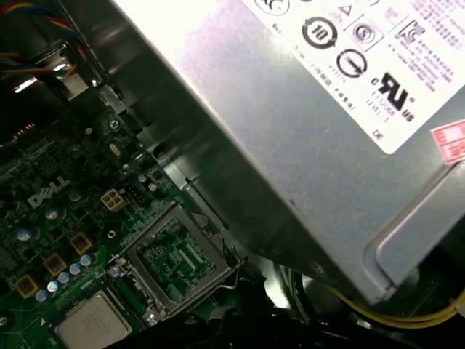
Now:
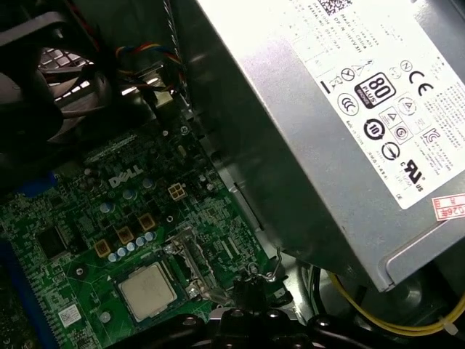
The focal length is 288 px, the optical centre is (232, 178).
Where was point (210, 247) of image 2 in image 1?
[166, 260]
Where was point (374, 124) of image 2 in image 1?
[318, 25]
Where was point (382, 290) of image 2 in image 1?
[377, 301]
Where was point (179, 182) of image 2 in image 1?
[115, 188]
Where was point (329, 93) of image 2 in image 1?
out of view
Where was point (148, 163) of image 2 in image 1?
[75, 171]
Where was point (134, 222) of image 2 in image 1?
[67, 245]
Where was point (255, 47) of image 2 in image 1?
out of view
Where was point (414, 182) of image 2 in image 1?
[398, 108]
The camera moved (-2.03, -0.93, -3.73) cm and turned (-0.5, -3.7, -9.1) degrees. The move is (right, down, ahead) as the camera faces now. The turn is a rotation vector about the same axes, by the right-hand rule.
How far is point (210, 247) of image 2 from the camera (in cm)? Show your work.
Match in image 1: (166, 260)
Lens distortion: small
Corrected for the turn = (166, 260) rotated by (0.5, 3.7, 9.1) degrees = (174, 246)
Disparity in x = 174 - 210 = -36 px
Pixels from centre = 174 - 232 = -58 px
Depth = (focal length * move right - pixels from centre * move ahead) / disparity = (288 * (-2.03) - (-58) * (-3.73)) / (-36) = (-584.64 - 216.34) / (-36) = -800.98 / (-36) = 22.2 cm
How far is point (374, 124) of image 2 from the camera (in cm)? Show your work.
Match in image 1: (318, 25)
Lens distortion: small
Corrected for the turn = (318, 25) rotated by (0.5, 3.7, 9.1) degrees = (363, 35)
Disparity in y = 35 - 124 = -89 px
Pixels from centre = 35 - 178 = -143 px
Depth = (focal length * move down - pixels from centre * move ahead) / disparity = (288 * (-0.93) - (-143) * (-3.73)) / (-89) = (-267.84 - 533.39) / (-89) = -801.23 / (-89) = 9.0 cm
